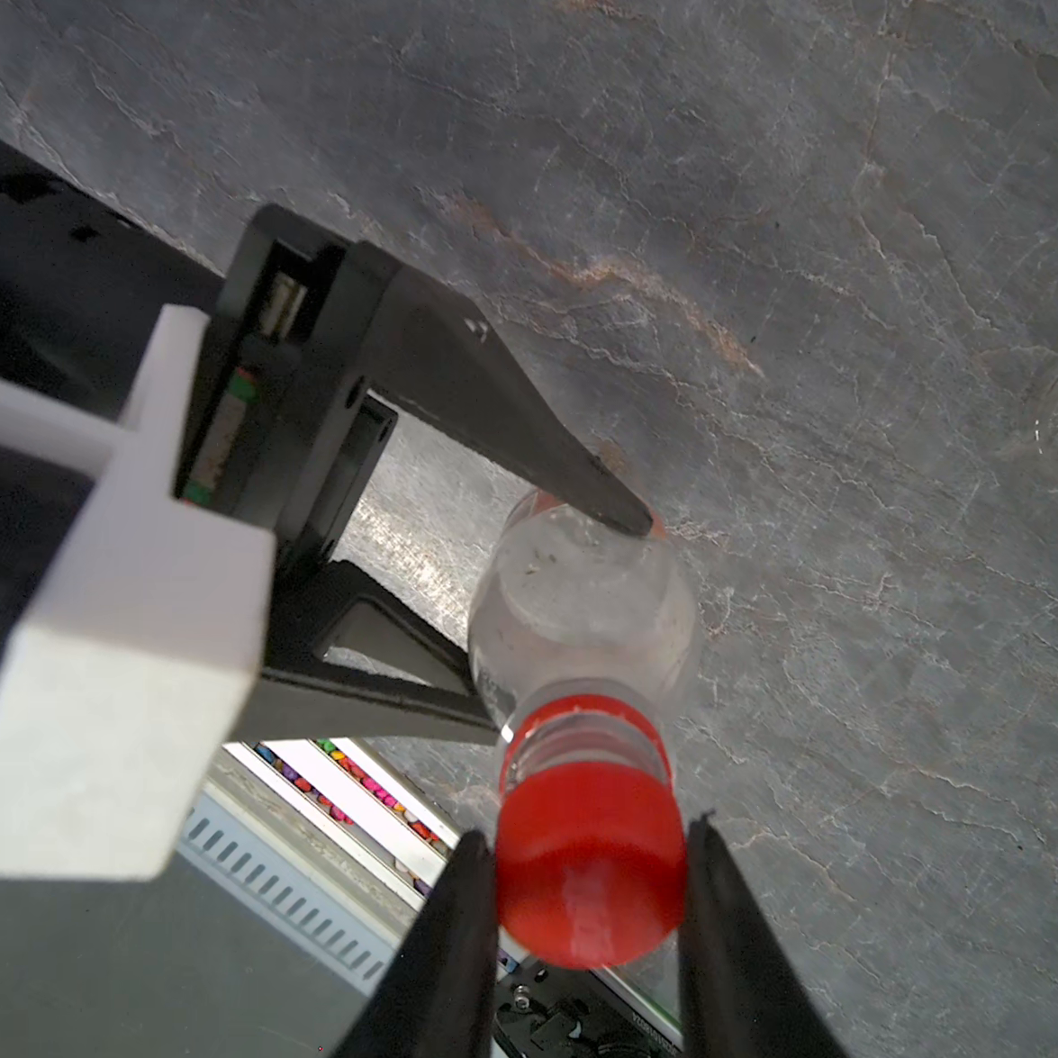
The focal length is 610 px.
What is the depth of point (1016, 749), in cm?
36.2
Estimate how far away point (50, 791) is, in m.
0.060
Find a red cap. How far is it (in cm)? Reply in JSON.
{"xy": [590, 823], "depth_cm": 8.9}
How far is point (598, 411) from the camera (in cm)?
31.6
